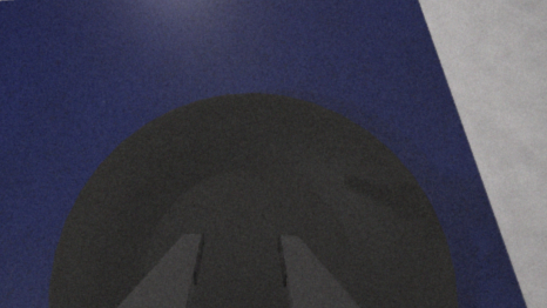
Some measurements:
The camera is separated from the point at 333,73 by 32 centimetres.
Between the point at 506,158 and the point at 423,290, the greater distance from the camera belongs to the point at 506,158.
In this image, the depth of the point at 106,38 is roughly 33 centimetres.
The estimated distance from the plate @ 241,209 to the point at 133,15 is 20 centimetres.
The camera is separated from the point at 447,221 by 27 centimetres.
The z-distance from the camera to the plate @ 241,209 is 27 centimetres.
In terms of distance to the camera, between the point at 475,20 and the point at 133,15 the larger belongs to the point at 475,20.
